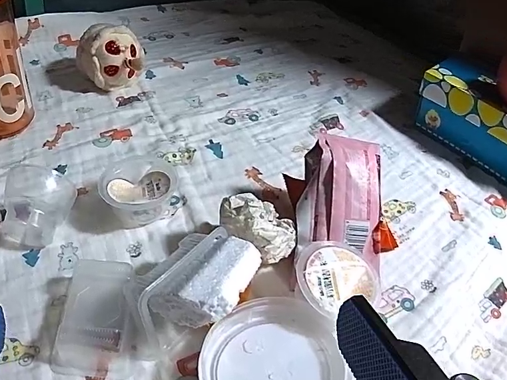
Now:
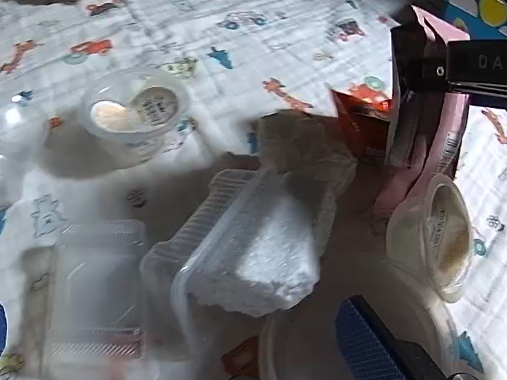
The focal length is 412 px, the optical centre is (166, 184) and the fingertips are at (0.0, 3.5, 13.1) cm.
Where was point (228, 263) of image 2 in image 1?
[175, 288]
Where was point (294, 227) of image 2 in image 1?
[222, 269]
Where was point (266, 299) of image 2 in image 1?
[198, 314]
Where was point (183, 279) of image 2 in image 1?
[146, 296]
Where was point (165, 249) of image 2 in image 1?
[141, 279]
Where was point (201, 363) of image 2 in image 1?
[161, 363]
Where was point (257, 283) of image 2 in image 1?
[190, 301]
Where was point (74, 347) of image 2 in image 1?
[75, 344]
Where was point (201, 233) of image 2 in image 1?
[164, 271]
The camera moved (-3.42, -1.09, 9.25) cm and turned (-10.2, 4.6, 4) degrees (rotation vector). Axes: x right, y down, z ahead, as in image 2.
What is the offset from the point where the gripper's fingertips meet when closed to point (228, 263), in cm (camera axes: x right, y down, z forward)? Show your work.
Match in image 1: (175, 288)
Lens distortion: small
With the camera's turn undone = (175, 288) rotated by (10.2, -4.6, -4) degrees = (147, 213)
Disparity in x = 147 - 228 = -81 px
Pixels from centre = 147 - 166 = -19 px
Depth = (focal length × move right - pixels from centre × move ahead) / disparity = (412 × (-3.42) - (-19) × 9.25) / (-81) = (-1409.04 - (-175.75)) / (-81) = -1233.29 / (-81) = 15.2 cm
Right of the camera = (x - centre x) × depth / focal length = (228 - 166) × 15.2 / 412 = 2.3 cm
Down from the camera = (y - centre y) × depth / focal length = (263 - 184) × 15.2 / 412 = 2.9 cm
From the fingertips = (right, down, depth) - fingertips = (2.3, 2.9, 15.2) - (0.0, 3.5, 13.1) = (2.3, -0.6, 2.1) cm
Between the fingers? no
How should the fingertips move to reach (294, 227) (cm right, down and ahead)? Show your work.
Match in image 1: (222, 269)
Lens distortion: small
With the camera's turn undone = (222, 269) rotated by (10.2, -4.6, -4) degrees = (191, 191)
Disparity in x = 191 - 294 = -103 px
Pixels from centre = 191 - 166 = 25 px
Depth = (focal length × move right - pixels from centre × move ahead) / disparity = (412 × (-3.42) - 25 × 9.25) / (-103) = (-1409.04 - 231.25) / (-103) = -1640.29 / (-103) = 15.9 cm
Right of the camera ≈ 5.1 cm
Down from the camera ≈ 1.7 cm
From the fingertips = (right, down, depth) - fingertips = (5.1, 1.7, 15.9) - (0.0, 3.5, 13.1) = (5.1, -1.8, 2.8) cm
Between the fingers? no
